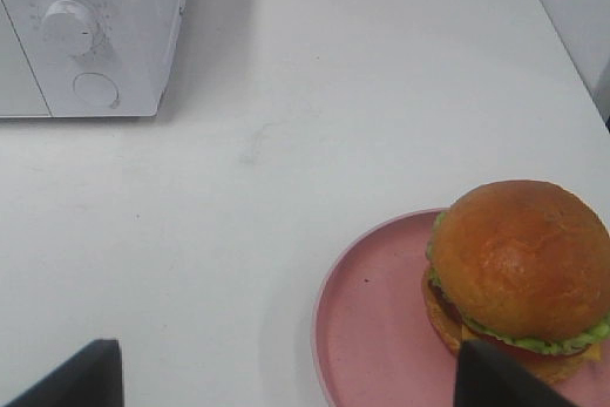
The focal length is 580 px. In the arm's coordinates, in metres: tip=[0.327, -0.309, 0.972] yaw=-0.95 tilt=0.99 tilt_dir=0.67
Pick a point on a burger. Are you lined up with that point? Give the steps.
Burger: pixel (526, 263)
Where the gripper would land if lowered vertically: below the picture
Gap right in the picture ≈ 0.109 m
Gap up in the picture ≈ 0.108 m
Picture right, in the arm's axes = (cos(yaw), sin(yaw)) = (cos(-0.95), sin(-0.95)) = (0.582, -0.813)
Picture up, in the arm's axes = (-sin(yaw), cos(yaw)) = (0.813, 0.582)
Move = gap right × picture right + gap up × picture up = 0.109 × (0.582, -0.813) + 0.108 × (0.813, 0.582) = (0.151, -0.026) m
New position = tip + move = (0.327, -0.309) + (0.151, -0.026) = (0.478, -0.335) m
Distance to move = √(0.151² + (-0.026)²) = 0.153 m
Lined up (within 0.02 m)? 0.153 ≥ 0.02, so no
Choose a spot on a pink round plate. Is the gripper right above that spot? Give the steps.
Pink round plate: pixel (373, 344)
Where the gripper would land if lowered vertically: below the picture
Gap right in the picture ≈ 0.041 m
Gap up in the picture ≈ 0.110 m
Picture right, in the arm's axes = (cos(yaw), sin(yaw)) = (cos(-0.95), sin(-0.95)) = (0.582, -0.813)
Picture up, in the arm's axes = (-sin(yaw), cos(yaw)) = (0.813, 0.582)
Move = gap right × picture right + gap up × picture up = 0.041 × (0.582, -0.813) + 0.110 × (0.813, 0.582) = (0.113, 0.031) m
New position = tip + move = (0.327, -0.309) + (0.113, 0.031) = (0.440, -0.278) m
Distance to move = √(0.113² + 0.031²) = 0.117 m
Lined up (within 0.02 m)? 0.117 ≥ 0.02, so no
